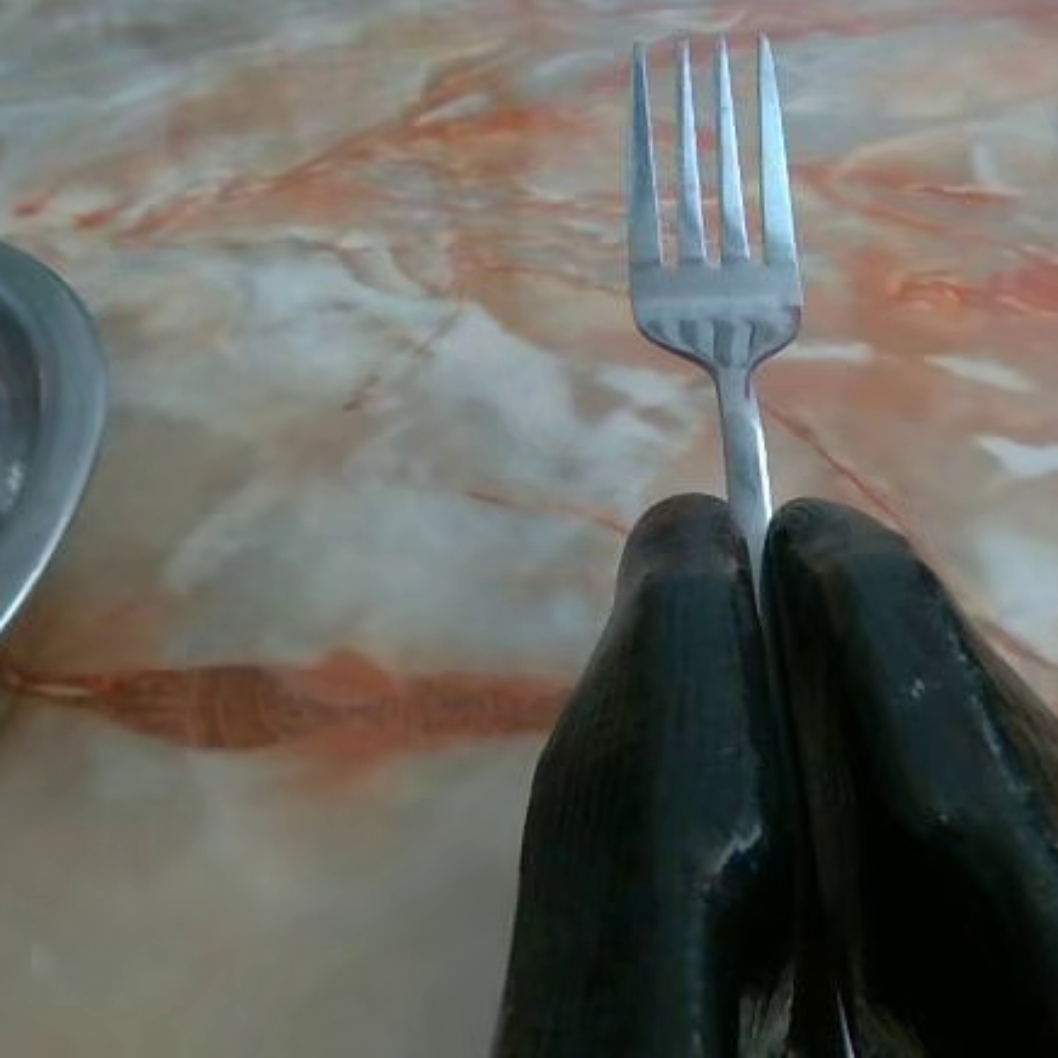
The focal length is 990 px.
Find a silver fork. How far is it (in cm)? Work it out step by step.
Pixel: (726, 316)
Edges: (636, 322), (803, 307)
Span in pixels = √((803 - 636)² + (322 - 307)²) = 168 px
Physical span ≈ 2.2 cm
Depth = focal length × physical span / span in pixels = 990 × 2.2 / 168 = 13.0 cm
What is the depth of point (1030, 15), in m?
0.360
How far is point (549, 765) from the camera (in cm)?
6.7
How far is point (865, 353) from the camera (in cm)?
20.5
